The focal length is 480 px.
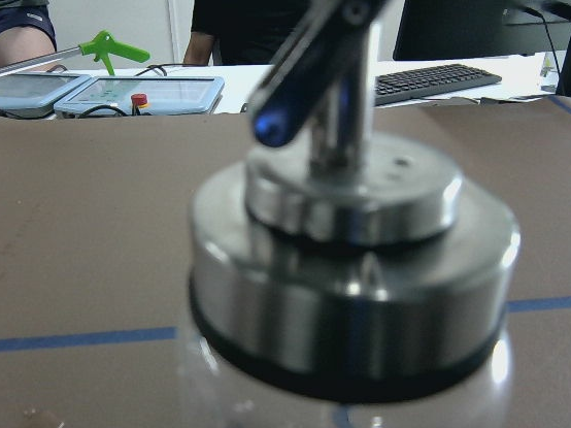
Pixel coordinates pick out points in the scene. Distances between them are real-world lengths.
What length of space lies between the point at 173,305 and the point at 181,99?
2.228ft

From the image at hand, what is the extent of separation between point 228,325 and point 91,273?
0.553 feet

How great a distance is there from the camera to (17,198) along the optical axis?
1.409 ft

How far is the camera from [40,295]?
0.315 metres

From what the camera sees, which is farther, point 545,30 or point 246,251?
point 545,30

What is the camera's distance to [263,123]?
170mm

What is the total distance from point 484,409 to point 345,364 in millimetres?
100

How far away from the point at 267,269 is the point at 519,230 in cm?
28.5

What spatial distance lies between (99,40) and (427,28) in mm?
709

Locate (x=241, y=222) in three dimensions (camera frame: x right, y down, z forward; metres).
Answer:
(-0.021, 0.004, 0.223)

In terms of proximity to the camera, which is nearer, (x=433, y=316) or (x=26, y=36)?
(x=433, y=316)

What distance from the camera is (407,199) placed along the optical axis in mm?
200

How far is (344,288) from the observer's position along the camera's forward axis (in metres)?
0.187

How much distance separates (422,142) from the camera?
22.00 inches

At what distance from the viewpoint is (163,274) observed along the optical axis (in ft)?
1.105

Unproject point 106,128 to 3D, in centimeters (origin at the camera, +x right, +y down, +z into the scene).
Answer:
(-22.1, -10.6, 58.4)

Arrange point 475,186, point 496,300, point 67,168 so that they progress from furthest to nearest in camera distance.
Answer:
point 67,168, point 475,186, point 496,300

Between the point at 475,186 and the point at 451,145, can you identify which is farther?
the point at 451,145

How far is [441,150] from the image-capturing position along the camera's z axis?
1.768 feet

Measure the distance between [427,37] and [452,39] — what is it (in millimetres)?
48

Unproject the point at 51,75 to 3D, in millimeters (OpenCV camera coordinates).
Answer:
(-526, -310, 1054)

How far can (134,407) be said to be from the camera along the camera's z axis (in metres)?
0.242

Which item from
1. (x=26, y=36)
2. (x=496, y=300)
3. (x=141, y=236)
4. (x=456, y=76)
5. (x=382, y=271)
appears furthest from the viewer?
(x=26, y=36)
